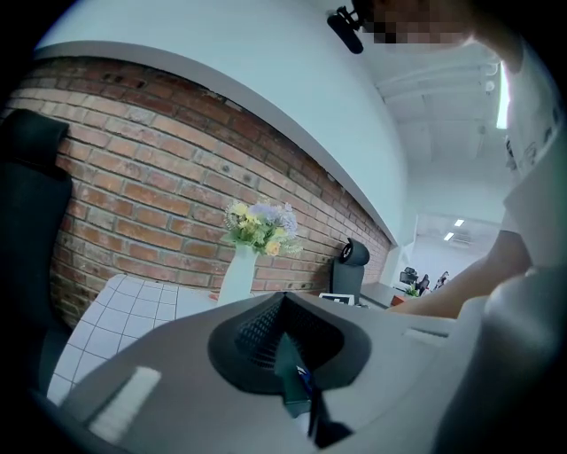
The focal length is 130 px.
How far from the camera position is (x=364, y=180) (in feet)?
2.372

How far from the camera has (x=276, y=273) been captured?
2.018 ft

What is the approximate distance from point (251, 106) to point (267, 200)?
350 mm

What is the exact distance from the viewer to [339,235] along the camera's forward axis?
0.875m

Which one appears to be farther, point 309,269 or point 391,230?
point 391,230

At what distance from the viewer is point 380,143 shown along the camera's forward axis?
0.878m

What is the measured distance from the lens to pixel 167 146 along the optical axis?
11.83 inches

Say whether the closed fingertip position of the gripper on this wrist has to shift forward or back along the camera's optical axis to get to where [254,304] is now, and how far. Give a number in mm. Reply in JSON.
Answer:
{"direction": "back", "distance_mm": 24}

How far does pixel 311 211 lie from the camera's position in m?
0.682

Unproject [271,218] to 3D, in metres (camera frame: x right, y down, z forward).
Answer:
(-0.032, -0.021, 0.352)

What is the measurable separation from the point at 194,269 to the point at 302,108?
69.5cm

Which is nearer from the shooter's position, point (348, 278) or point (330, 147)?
point (330, 147)

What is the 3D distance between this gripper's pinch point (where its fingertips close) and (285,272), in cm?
56.5

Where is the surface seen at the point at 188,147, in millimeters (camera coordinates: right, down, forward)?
(-303, -251, 337)

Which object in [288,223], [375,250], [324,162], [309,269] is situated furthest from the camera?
[375,250]

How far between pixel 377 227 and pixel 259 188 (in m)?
1.464

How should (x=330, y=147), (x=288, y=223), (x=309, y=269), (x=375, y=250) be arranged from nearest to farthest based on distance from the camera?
(x=288, y=223)
(x=330, y=147)
(x=309, y=269)
(x=375, y=250)

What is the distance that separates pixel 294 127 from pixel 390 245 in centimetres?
243.2

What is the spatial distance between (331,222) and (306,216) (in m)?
0.227

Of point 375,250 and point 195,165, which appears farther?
point 375,250

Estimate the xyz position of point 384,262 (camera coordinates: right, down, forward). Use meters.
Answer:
(1.638, 0.581, 1.844)

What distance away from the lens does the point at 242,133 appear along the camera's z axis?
1.393ft

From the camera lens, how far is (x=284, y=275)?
645 millimetres

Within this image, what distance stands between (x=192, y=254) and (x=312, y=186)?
0.602m

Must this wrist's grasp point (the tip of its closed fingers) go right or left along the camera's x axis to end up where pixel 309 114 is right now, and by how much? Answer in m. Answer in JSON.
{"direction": "right", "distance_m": 0.092}

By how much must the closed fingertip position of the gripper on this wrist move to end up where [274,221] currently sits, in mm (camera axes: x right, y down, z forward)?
(-32, -67, 240)

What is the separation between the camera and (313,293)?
809 mm
